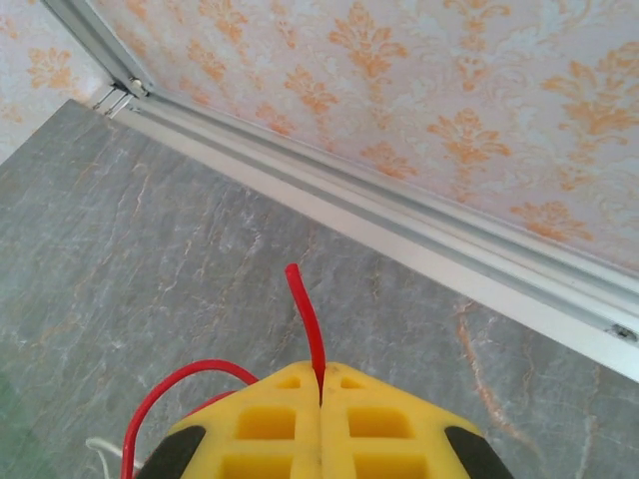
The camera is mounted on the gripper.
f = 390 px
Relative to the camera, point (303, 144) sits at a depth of 16.4 inches.
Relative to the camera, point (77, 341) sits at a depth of 12.7 inches.
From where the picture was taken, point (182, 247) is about 13.3 inches away.
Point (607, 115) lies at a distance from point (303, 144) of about 11.0 inches.
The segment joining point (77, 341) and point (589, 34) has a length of 15.6 inches.
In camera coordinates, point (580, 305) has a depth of 9.7 inches.
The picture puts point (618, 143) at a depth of 7.9 inches.
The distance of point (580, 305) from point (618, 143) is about 4.1 inches.
